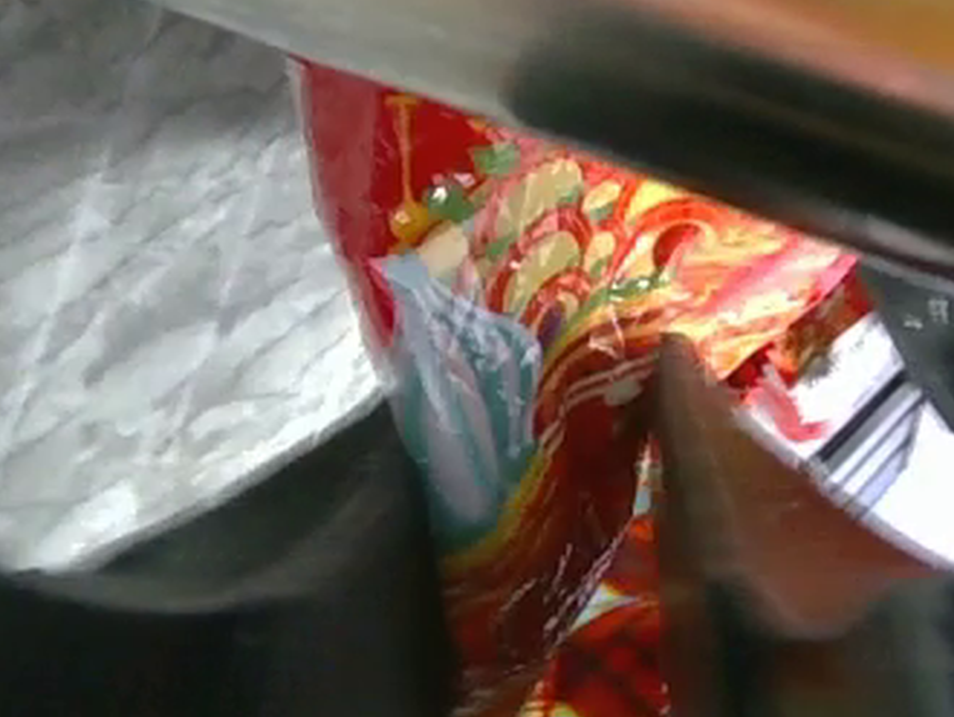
Input: Give the straight-line distance between the red candy bag @ 527,273 and the tool tip.
Output: 0.044 meters
